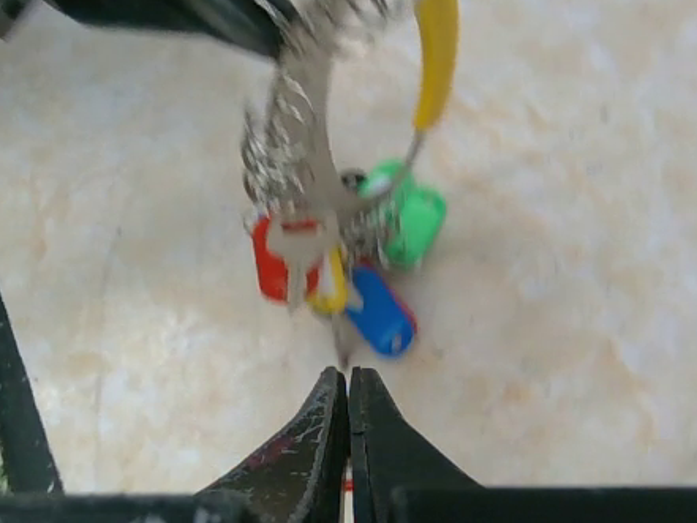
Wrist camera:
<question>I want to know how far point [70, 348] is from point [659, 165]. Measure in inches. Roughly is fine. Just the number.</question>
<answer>13</answer>
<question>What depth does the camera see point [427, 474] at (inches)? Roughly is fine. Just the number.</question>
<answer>3</answer>
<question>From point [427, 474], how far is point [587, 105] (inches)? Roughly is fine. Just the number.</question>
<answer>12</answer>
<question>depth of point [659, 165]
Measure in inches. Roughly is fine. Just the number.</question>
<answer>13</answer>
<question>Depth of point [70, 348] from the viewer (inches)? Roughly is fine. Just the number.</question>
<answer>13</answer>
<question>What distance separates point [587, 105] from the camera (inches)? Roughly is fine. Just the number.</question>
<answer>14</answer>
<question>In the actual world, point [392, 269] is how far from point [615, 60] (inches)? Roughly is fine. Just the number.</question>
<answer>7</answer>
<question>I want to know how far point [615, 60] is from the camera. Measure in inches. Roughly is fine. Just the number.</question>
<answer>14</answer>
